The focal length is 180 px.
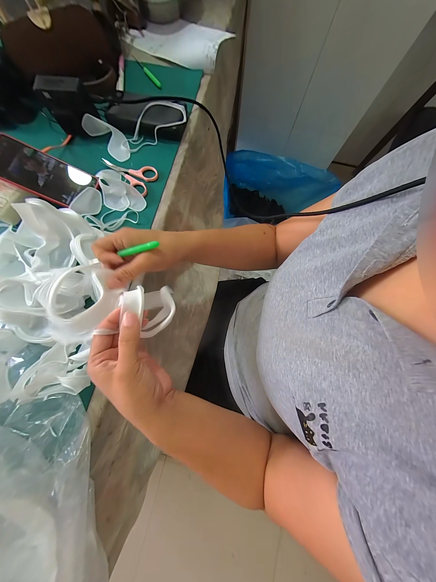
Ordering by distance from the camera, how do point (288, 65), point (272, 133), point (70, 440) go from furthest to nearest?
point (272, 133), point (288, 65), point (70, 440)

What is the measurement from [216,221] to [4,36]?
0.527m

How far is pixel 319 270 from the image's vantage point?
218 millimetres

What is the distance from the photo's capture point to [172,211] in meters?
0.365

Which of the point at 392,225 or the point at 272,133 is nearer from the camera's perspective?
the point at 392,225

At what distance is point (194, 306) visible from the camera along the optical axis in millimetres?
423

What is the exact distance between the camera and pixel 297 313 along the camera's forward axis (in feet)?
0.731

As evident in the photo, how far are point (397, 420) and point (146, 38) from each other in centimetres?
82.3

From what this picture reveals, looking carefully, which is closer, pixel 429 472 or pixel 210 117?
pixel 429 472

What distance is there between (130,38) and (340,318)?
747mm

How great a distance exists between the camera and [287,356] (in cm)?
20.8

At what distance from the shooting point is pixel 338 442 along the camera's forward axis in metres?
0.144

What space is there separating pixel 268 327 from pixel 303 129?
4.051 ft

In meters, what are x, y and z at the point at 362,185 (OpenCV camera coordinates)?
(0.172, -0.126, 0.221)

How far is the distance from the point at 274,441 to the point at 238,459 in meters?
0.069

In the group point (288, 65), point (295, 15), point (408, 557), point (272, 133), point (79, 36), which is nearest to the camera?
point (408, 557)

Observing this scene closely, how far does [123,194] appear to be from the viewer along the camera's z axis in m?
0.359

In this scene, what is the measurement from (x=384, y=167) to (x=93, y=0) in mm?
607

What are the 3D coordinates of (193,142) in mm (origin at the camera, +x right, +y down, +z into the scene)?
(-54, -322, 400)

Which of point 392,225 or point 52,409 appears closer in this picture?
point 392,225

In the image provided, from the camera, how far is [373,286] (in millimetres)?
172

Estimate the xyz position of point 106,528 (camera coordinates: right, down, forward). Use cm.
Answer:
(-19.5, 41.5, 32.3)

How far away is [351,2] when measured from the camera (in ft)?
1.882
